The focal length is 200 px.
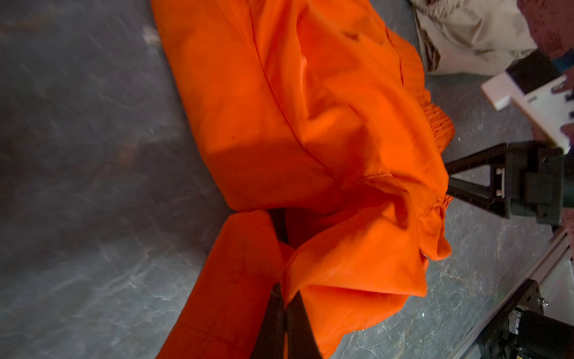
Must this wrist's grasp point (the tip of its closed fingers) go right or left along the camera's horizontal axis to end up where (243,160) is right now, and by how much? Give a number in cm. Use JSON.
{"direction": "left", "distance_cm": 3.2}

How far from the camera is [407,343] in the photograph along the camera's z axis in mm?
261

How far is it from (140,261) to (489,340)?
49.4 cm

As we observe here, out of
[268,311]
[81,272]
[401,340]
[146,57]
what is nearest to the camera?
[268,311]

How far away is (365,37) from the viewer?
0.18m

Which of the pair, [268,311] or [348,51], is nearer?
[268,311]

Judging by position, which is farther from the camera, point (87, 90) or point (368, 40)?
point (368, 40)

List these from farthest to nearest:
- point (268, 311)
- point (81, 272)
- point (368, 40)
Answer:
point (368, 40) > point (81, 272) > point (268, 311)

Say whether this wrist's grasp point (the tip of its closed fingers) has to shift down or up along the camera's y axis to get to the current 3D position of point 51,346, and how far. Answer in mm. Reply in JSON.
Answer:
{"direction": "down", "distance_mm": 55}

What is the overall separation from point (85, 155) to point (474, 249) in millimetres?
511

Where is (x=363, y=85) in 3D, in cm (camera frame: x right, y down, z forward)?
(6.5, -7.2, 16.6)

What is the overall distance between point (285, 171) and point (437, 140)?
0.19 metres

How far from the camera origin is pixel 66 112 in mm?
145

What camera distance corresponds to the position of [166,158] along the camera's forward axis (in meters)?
0.17

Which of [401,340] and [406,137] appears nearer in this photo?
[406,137]

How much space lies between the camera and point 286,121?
0.16 m

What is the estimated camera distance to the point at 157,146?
0.17m

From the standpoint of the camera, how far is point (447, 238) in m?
0.31

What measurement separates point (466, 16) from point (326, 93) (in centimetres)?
31.5

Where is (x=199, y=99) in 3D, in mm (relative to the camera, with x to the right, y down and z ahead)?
(-68, -58, 159)

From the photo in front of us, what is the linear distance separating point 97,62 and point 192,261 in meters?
0.16

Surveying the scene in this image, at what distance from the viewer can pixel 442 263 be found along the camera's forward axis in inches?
11.74

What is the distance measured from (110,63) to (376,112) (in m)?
0.22

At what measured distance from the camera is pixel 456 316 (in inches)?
11.99

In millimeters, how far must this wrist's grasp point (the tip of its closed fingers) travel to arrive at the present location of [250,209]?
87

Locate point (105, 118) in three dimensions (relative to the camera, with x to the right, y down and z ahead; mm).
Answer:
(-136, -42, 153)

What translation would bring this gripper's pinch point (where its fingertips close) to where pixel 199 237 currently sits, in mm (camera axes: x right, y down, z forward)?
(-72, -3, 79)
